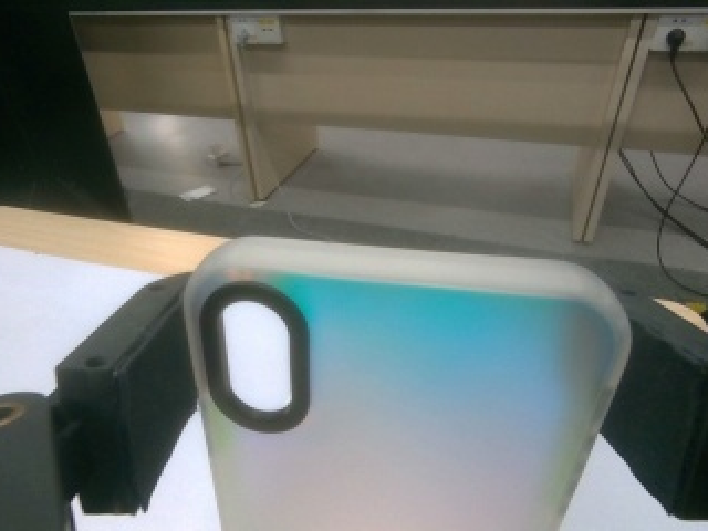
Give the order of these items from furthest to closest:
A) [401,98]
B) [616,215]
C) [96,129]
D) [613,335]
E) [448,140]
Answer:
[448,140] → [616,215] → [401,98] → [96,129] → [613,335]

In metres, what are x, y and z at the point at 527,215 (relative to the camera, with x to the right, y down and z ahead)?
(0.612, -0.176, 1.719)

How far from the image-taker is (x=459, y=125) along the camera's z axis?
4.966 feet

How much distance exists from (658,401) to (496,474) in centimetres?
2.9

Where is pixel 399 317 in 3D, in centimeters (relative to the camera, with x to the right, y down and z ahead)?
(0.7, 0.8, 7.2)

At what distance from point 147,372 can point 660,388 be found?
8.2cm

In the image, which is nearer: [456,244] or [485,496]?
[485,496]

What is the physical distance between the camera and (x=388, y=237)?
1.638 m

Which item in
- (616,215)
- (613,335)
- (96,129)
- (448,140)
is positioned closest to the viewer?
(613,335)

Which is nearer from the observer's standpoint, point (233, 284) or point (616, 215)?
point (233, 284)

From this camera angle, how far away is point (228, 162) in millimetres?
2184

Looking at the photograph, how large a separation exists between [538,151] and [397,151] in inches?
24.76

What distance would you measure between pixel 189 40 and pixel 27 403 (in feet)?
5.826

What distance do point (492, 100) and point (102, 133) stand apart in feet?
3.670

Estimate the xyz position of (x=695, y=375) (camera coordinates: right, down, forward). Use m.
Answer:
(0.050, 0.016, 0.072)

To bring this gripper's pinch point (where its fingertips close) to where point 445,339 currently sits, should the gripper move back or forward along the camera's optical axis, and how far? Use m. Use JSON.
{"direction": "back", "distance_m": 0.039}

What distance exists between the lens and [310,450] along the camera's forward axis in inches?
3.36

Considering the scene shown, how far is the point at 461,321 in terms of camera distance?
0.072m

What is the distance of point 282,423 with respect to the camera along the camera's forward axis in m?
0.083

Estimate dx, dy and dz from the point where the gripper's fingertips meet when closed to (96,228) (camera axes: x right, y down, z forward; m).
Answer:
(-0.302, -0.049, 0.429)

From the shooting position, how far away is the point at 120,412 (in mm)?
68

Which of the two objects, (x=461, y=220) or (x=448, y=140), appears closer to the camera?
(x=461, y=220)

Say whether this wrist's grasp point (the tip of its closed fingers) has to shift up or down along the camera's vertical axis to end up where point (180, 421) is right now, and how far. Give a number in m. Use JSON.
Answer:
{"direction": "down", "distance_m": 0.022}

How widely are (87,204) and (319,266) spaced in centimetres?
158.1

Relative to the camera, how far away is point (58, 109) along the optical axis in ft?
4.113

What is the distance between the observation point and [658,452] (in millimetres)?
80

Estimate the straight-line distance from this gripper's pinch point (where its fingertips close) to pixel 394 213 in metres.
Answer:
1.676
